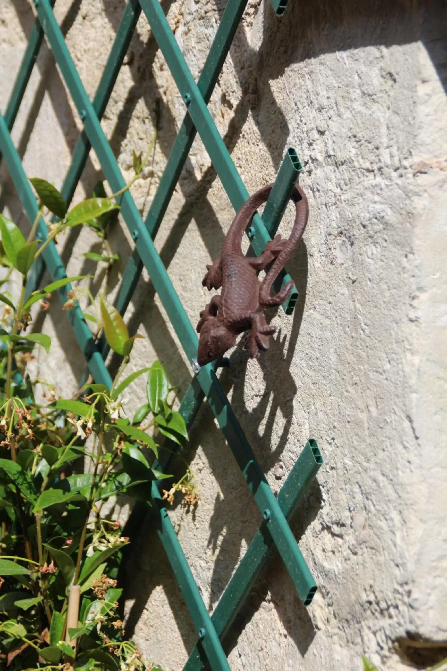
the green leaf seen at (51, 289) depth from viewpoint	99.2 centimetres
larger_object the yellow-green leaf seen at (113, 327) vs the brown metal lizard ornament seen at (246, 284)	The brown metal lizard ornament
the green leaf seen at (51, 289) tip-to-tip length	7.1 centimetres
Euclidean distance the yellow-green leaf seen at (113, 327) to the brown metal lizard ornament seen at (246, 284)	15.9 centimetres
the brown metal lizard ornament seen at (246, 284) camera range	86.0 centimetres
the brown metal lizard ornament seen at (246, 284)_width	6.8 centimetres
